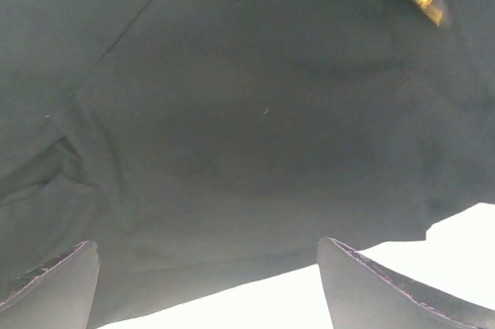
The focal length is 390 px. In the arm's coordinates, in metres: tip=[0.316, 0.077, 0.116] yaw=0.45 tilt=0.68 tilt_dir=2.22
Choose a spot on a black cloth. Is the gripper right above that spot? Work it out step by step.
Black cloth: at (203, 117)
Spot straight below the gripper: (231, 200)
Gap right in the picture ≈ -0.018 m
Gap up in the picture ≈ 0.050 m
Picture right, in the arm's axes = (cos(yaw), sin(yaw)) = (cos(0.45), sin(0.45)) = (0.900, 0.435)
Picture up, in the arm's axes = (-sin(yaw), cos(yaw)) = (-0.435, 0.900)
Move = gap right × picture right + gap up × picture up = -0.018 × (0.900, 0.435) + 0.050 × (-0.435, 0.900) = (-0.038, 0.037) m
Target = tip + move = (0.316, 0.077) + (-0.038, 0.037) = (0.278, 0.114) m
Distance to move = √((-0.038)² + 0.037²) = 0.053 m
Lined up (within 0.02 m)? 0.053 ≥ 0.02, so no
